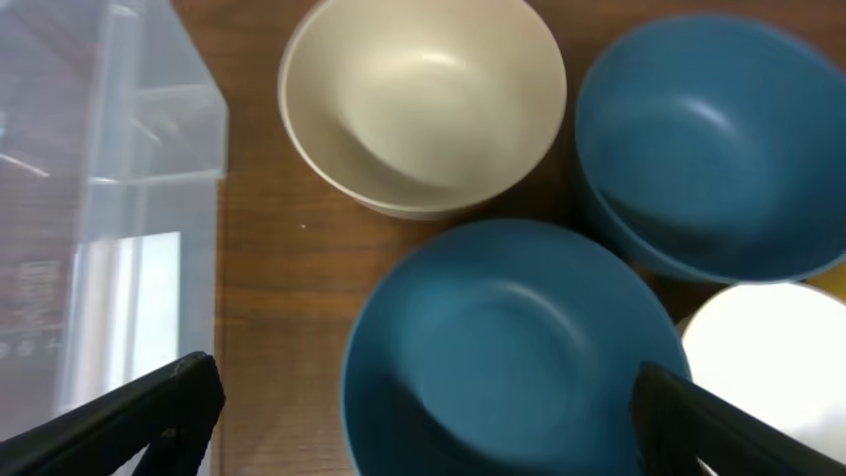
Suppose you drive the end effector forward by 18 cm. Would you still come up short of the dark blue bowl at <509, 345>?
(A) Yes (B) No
(B)
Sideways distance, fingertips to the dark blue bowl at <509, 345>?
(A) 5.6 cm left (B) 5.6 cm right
(B)
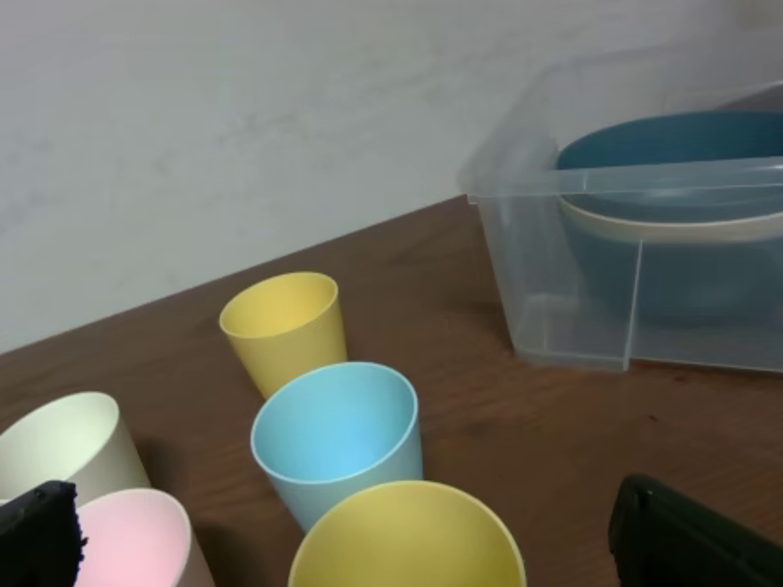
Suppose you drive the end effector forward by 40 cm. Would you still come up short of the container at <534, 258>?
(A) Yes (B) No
(B)
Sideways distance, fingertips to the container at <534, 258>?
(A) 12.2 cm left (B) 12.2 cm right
(B)
